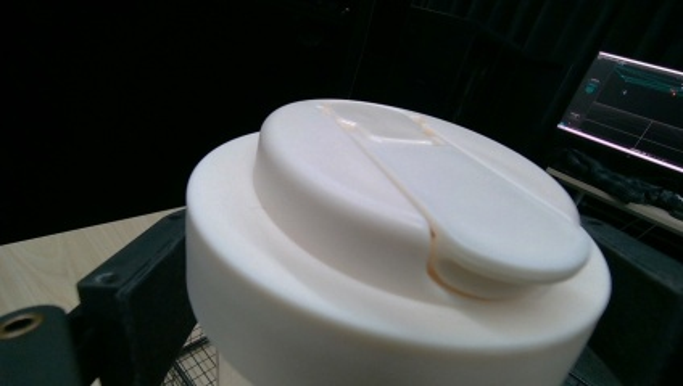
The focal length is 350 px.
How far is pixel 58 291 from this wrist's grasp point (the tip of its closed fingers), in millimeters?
458

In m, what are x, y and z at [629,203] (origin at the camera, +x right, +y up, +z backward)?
(0.993, -0.037, -1.198)

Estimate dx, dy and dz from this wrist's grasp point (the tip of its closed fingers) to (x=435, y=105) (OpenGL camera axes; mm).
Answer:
(400, 385, -1400)

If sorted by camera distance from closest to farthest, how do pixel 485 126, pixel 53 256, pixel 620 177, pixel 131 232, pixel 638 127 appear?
pixel 53 256, pixel 131 232, pixel 620 177, pixel 638 127, pixel 485 126

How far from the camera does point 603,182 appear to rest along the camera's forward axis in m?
1.24

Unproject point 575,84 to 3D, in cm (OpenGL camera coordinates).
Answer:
(100.6, 46.5, -148.8)

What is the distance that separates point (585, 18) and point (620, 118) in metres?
0.56

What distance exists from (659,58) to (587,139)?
1.685ft

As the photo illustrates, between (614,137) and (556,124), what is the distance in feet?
0.76

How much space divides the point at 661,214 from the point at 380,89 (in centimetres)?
114.3

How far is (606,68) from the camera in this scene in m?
1.46

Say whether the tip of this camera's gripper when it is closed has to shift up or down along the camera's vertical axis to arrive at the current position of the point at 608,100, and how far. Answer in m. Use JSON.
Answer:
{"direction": "up", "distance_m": 0.401}

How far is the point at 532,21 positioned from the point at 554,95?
61.6 cm

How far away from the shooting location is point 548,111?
142.9 centimetres

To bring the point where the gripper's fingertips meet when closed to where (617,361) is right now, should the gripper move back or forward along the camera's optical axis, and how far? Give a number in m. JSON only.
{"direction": "back", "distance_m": 0.043}

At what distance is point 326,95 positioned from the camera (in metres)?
1.51

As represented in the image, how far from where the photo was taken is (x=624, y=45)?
1.64 metres

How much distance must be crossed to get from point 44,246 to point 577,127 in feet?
6.10

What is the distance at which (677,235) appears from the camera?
155.0 centimetres

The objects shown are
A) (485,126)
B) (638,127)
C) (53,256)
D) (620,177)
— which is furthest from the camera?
(485,126)

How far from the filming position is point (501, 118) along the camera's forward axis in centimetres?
165.5

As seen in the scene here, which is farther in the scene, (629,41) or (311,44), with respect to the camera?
(629,41)

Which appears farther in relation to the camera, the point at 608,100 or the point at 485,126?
the point at 485,126

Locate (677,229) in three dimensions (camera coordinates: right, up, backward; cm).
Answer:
(111.2, -12.0, -115.1)

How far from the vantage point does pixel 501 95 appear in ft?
5.55

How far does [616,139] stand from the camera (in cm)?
149.5

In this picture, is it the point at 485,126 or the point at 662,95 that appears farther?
the point at 485,126
